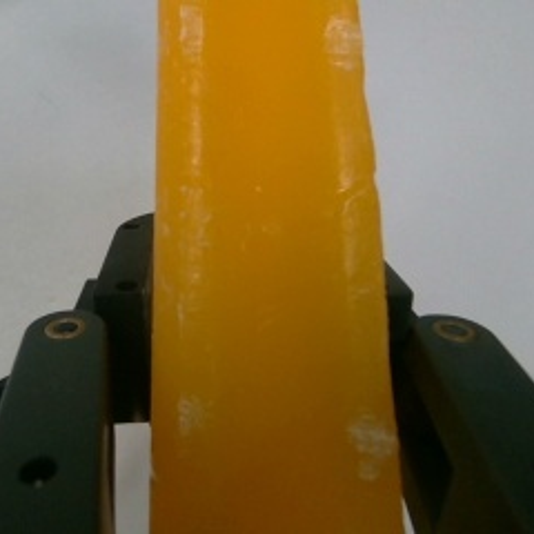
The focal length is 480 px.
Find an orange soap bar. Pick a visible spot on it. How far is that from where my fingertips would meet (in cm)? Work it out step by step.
Where the fingertips would meet: pixel (243, 275), depth ~ 11.2 cm
Orange soap bar: pixel (274, 428), depth ~ 6.8 cm
Forward = object depth - fingertip depth = 6.8 - 11.2 = -4.4 cm
Right of the fingertips ~ 0.1 cm
Down from the fingertips ~ 2.1 cm
Total distance = sqrt(forward**2 + right**2 + down**2) = sqrt((-4.4)**2 + 0.1**2 + 2.1**2) = 4.9 cm
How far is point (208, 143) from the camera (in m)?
0.076
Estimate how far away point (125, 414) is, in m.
0.084
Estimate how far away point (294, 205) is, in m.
0.075
